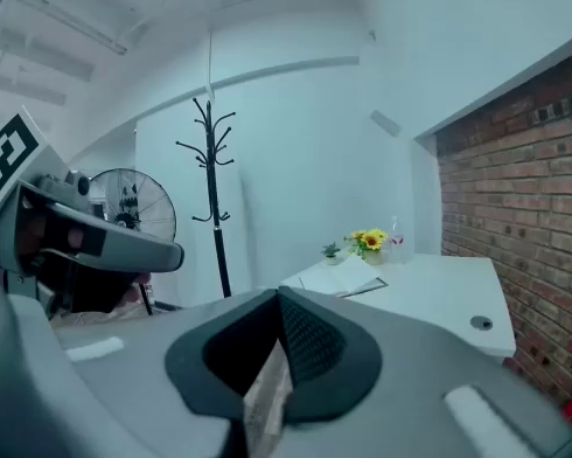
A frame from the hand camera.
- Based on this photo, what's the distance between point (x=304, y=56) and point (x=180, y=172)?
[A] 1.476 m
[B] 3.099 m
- [A]
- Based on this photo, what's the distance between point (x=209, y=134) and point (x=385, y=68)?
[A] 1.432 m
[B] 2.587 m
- [A]
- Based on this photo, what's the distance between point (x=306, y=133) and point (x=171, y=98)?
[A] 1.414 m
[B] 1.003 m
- [A]
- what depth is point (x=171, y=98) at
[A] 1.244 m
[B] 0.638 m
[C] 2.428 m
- [A]
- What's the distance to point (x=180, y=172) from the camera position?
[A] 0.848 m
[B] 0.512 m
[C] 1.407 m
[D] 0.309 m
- [C]
